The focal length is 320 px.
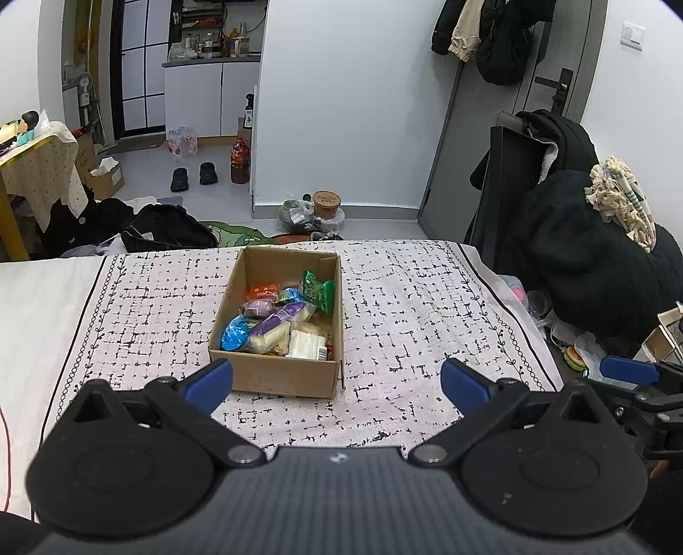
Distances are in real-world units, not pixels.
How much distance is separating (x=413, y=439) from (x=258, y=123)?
1389 mm

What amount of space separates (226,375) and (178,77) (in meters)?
2.69

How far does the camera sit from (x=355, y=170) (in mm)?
1551

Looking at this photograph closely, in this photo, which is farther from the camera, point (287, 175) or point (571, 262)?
point (287, 175)

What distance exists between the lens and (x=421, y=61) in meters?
1.19

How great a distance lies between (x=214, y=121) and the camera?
221.3 centimetres

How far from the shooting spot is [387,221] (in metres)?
1.76

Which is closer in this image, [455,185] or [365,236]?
[455,185]

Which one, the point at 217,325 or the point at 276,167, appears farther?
the point at 276,167

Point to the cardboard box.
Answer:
(280, 318)

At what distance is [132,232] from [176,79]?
5.668ft

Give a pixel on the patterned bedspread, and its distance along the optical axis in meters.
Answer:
[427, 316], 0.536 meters

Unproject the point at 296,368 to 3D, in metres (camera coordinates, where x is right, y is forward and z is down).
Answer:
(-0.048, 0.354, 0.095)

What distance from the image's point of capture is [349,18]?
1.01 metres

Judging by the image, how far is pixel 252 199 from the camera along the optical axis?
5.342 ft

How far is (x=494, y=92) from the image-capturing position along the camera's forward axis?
1052 mm

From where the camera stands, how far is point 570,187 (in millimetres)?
505

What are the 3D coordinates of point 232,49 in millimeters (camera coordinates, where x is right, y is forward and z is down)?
(-842, 1919, -1883)

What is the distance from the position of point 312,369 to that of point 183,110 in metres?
2.59
